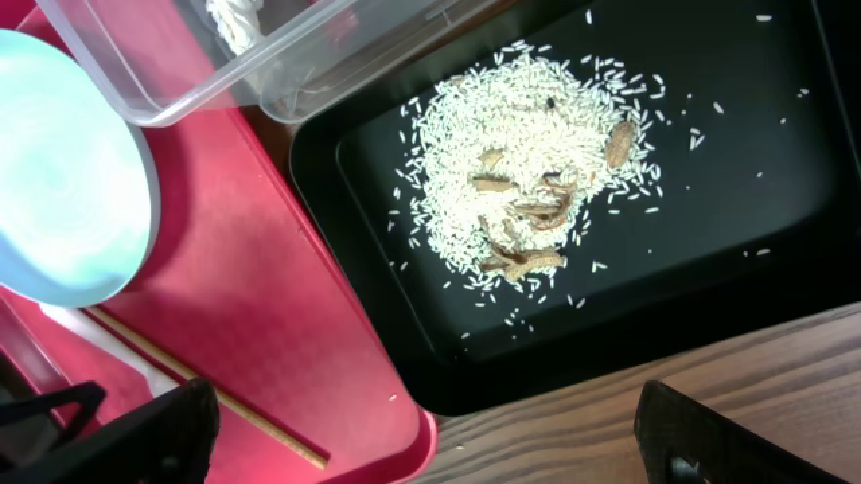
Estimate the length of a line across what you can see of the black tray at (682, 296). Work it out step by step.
Real size ≈ 26.3 cm
Edge pixels: (335, 255), (845, 105)
Apparent size = √((845 - 335)² + (255 - 105)²) = 532 px
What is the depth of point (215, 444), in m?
0.349
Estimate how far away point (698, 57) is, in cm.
21.3
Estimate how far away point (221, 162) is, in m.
0.280
